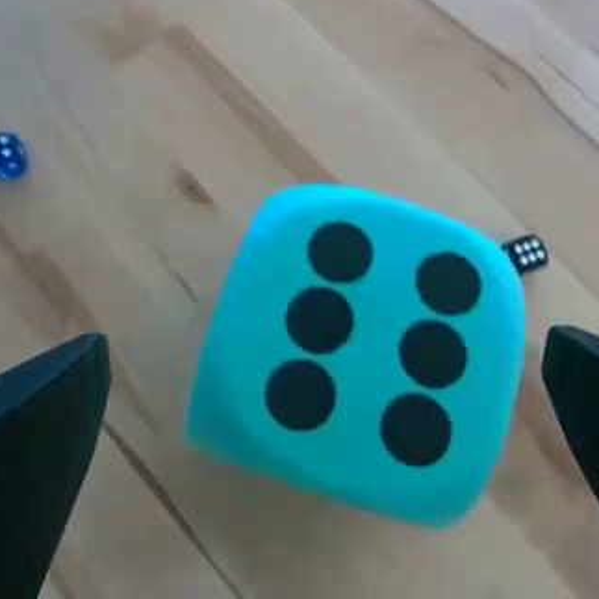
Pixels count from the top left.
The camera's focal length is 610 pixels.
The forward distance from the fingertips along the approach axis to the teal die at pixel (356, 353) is 4 centimetres.
